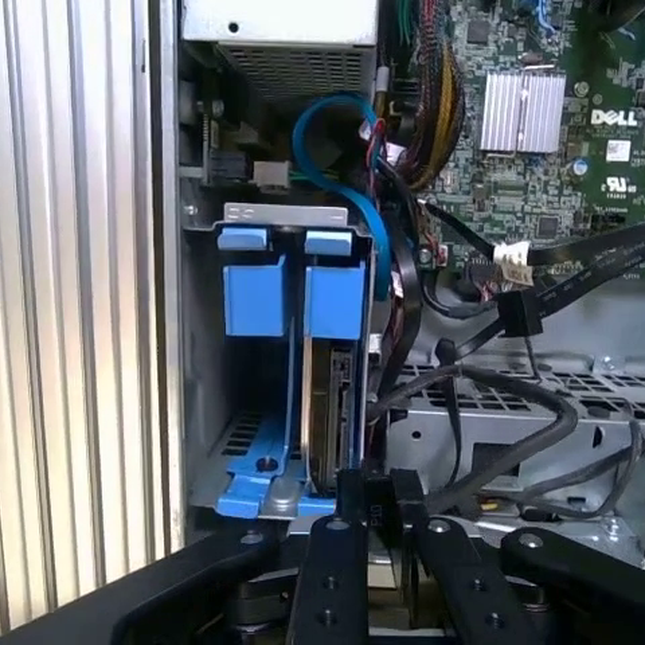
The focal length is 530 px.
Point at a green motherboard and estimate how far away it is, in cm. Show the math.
Pixel: (616, 174)
Edge pixels: (594, 35), (594, 233)
Apparent size = 233 - 35 = 198 px
Real size ≈ 10.9 cm
Depth = focal length * real size / apparent size = 530 * 10.9 / 198 = 29.2 cm
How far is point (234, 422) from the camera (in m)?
0.29
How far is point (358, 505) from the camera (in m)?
0.13
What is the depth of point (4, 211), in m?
0.35
